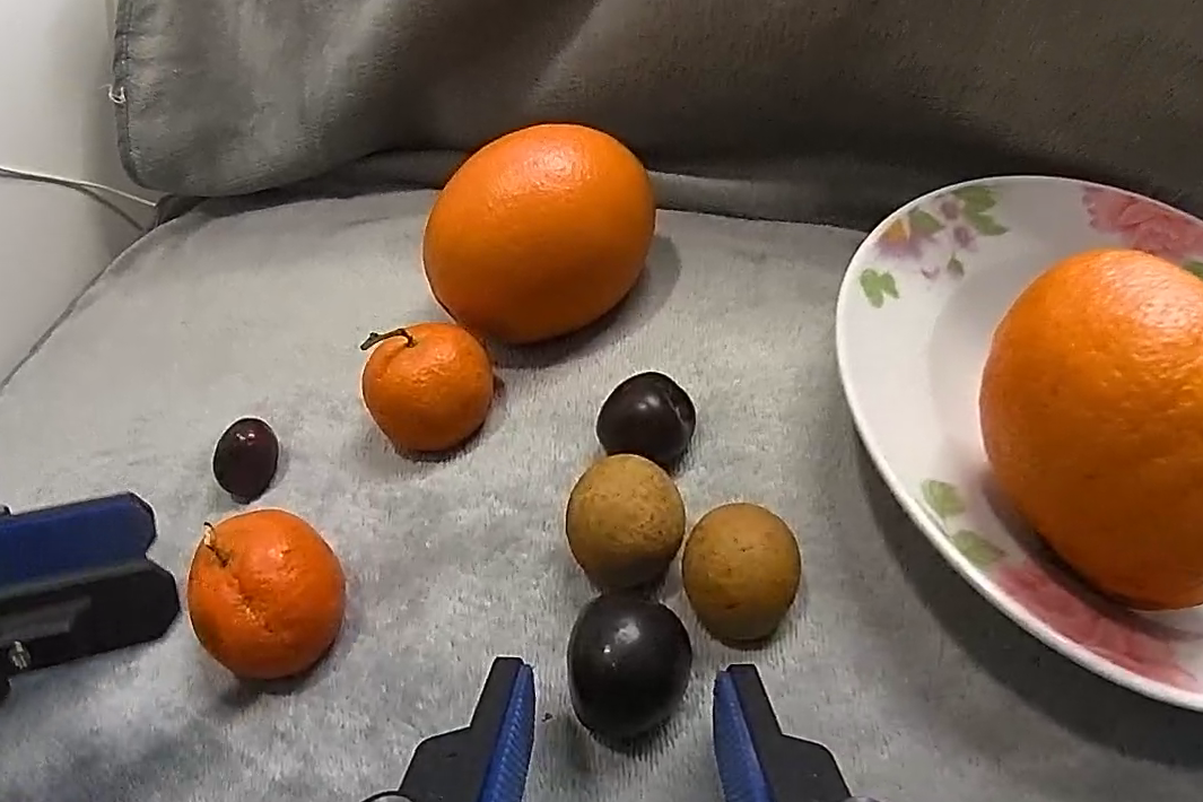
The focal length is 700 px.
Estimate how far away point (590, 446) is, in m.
0.182
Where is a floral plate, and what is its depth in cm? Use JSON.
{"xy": [895, 372], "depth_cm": 15.0}
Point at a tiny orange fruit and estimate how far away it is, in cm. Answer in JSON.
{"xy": [268, 585], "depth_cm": 14.0}
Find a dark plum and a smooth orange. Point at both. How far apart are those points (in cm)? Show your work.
Dark plum: at (651, 417), depth ~ 16.3 cm
Smooth orange: at (538, 234), depth ~ 17.4 cm
Difference across the image ~ 5.9 cm
Depth difference = 17.4 - 16.3 = 1.1 cm
Distance = sqrt(difference across the image**2 + depth difference**2) = sqrt(5.9**2 + 1.1**2) = 6.0 cm
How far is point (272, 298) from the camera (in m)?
0.263
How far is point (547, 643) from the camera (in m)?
0.149
